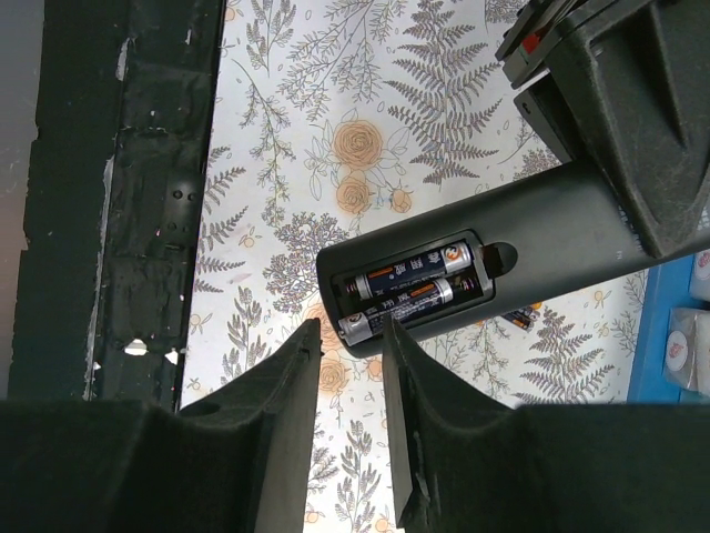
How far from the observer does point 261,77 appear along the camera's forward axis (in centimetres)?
33.5

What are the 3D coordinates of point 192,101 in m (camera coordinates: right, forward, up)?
(-0.124, 0.331, 0.130)

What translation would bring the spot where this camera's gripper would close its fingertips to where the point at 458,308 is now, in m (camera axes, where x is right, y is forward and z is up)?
(0.039, 0.009, 0.006)

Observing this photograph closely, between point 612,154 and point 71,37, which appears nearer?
point 612,154

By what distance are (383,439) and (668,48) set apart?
0.322m

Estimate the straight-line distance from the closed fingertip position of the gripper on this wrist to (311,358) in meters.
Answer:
0.036

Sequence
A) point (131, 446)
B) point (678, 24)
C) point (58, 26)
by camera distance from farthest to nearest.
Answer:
point (58, 26), point (678, 24), point (131, 446)

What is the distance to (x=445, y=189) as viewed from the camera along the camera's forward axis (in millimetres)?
362

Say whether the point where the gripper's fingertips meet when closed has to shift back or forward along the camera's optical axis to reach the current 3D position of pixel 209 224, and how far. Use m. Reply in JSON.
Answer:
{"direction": "forward", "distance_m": 0.185}

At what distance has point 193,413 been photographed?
0.231 feet

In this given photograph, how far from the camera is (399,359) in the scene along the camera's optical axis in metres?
0.104

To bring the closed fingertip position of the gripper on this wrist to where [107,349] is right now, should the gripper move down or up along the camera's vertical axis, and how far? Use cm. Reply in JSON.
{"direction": "down", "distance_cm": 4.0}

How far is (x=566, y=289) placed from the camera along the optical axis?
0.524ft

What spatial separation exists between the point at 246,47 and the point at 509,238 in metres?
0.276

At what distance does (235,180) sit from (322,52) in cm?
12.1

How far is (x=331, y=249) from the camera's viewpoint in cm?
16.8

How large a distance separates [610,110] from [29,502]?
161 mm

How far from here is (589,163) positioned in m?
0.154

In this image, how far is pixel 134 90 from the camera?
323 mm

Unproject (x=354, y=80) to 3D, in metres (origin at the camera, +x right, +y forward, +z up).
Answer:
(-0.001, 0.346, 0.152)

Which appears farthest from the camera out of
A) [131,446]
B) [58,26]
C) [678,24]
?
[58,26]

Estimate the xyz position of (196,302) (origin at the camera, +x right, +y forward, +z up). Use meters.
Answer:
(-0.123, 0.336, -0.024)

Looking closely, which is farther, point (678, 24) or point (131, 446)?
point (678, 24)

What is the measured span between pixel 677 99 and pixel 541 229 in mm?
55

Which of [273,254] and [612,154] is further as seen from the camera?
[273,254]

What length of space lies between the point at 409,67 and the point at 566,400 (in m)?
0.319

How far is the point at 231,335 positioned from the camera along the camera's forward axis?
0.342 m
